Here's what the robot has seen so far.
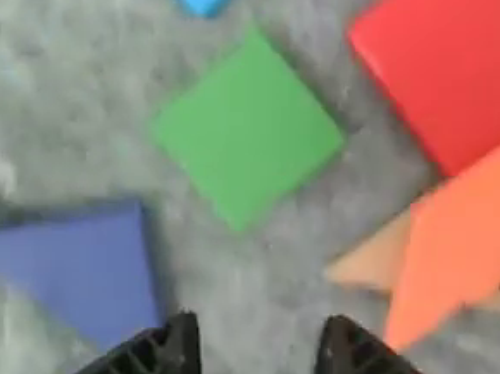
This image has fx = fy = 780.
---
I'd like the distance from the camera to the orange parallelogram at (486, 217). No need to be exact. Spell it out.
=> Nineteen centimetres.
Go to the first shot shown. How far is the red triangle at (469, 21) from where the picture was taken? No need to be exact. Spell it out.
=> Nineteen centimetres.
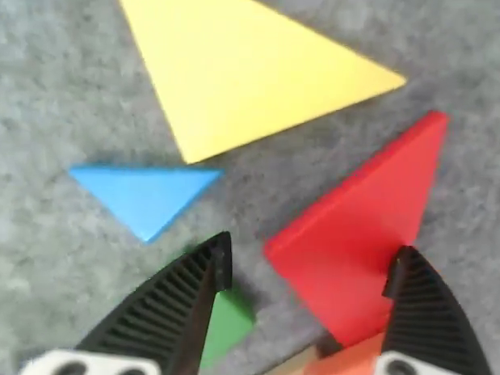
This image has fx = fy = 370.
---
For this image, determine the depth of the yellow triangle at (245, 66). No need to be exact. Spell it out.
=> Eleven centimetres.
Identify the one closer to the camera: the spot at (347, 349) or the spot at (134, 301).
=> The spot at (134, 301).
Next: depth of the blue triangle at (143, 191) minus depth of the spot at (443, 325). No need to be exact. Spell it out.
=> Three centimetres.
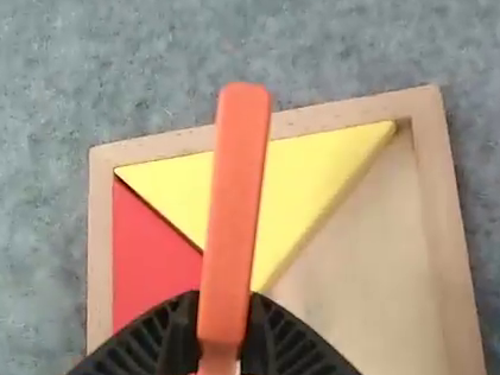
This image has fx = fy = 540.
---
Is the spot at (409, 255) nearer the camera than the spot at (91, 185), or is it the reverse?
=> The spot at (409, 255).
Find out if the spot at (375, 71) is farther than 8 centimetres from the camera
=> Yep.
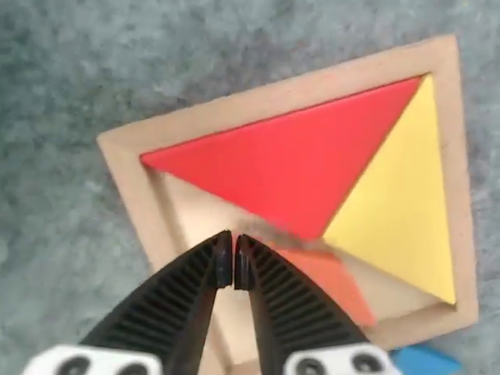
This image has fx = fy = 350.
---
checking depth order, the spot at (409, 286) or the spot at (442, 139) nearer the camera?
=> The spot at (442, 139).
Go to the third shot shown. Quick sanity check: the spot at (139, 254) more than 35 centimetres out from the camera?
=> Nope.
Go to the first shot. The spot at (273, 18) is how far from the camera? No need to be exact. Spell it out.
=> Twenty centimetres.
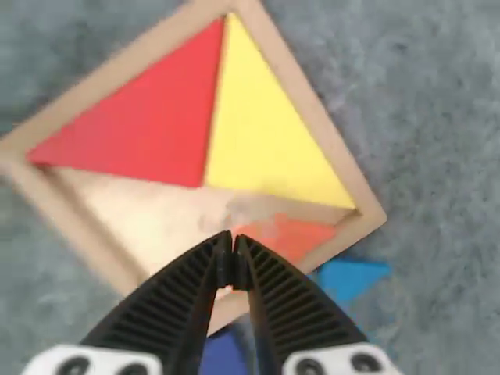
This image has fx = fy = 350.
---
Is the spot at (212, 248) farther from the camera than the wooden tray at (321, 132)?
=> Nope.
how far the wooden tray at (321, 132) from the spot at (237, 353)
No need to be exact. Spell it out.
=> Eleven centimetres.
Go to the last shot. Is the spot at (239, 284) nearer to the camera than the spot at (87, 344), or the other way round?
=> The spot at (87, 344).
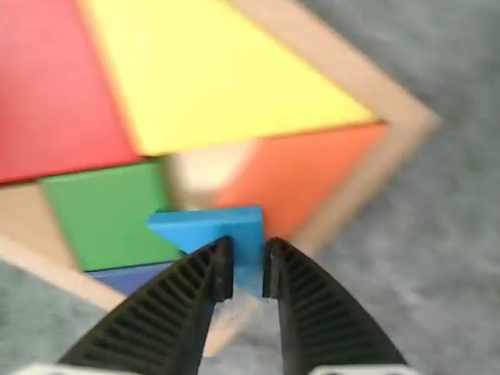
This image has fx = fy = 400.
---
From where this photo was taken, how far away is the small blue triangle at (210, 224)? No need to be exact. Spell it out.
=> Thirteen centimetres.
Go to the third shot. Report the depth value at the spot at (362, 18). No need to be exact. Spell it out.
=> Nineteen centimetres.
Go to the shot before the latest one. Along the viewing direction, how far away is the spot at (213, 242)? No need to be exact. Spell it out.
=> Twelve centimetres.
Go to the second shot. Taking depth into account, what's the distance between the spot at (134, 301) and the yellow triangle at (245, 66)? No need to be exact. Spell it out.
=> Seven centimetres.
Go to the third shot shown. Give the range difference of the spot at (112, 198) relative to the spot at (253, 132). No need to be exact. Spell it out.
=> Eight centimetres.
